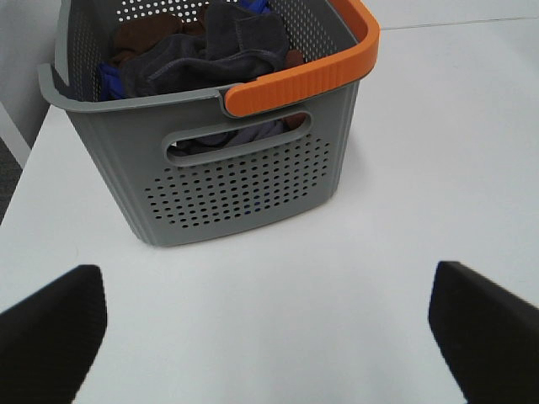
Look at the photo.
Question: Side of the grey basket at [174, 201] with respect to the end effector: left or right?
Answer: left

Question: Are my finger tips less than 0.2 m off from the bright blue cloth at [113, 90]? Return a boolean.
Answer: false

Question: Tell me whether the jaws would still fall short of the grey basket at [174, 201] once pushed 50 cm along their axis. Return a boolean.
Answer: false

